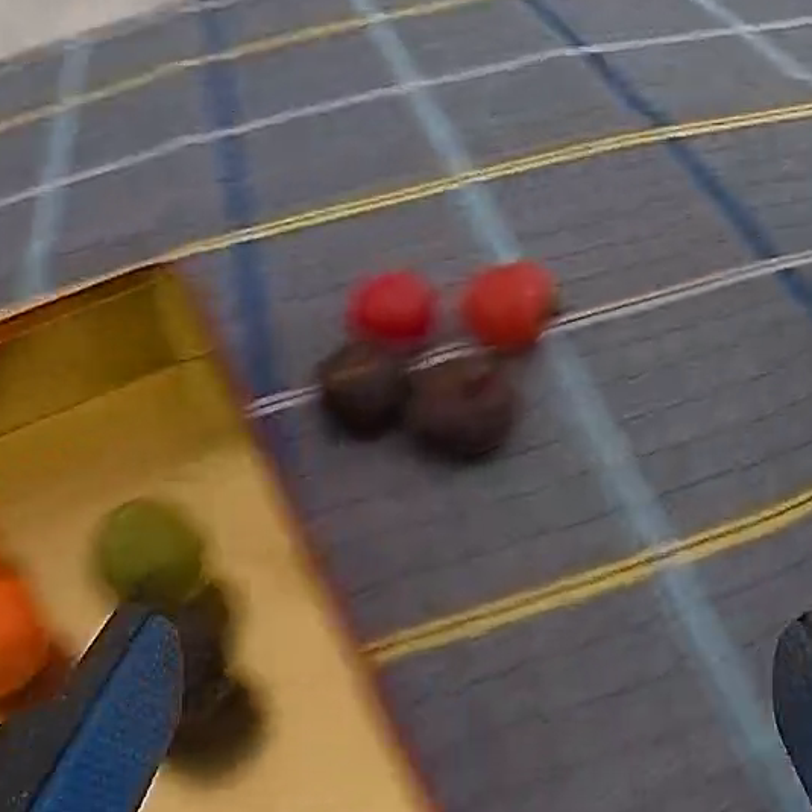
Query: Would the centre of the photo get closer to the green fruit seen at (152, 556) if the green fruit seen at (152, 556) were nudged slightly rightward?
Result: yes
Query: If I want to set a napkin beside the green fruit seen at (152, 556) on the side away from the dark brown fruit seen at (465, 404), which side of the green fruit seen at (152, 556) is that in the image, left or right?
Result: left
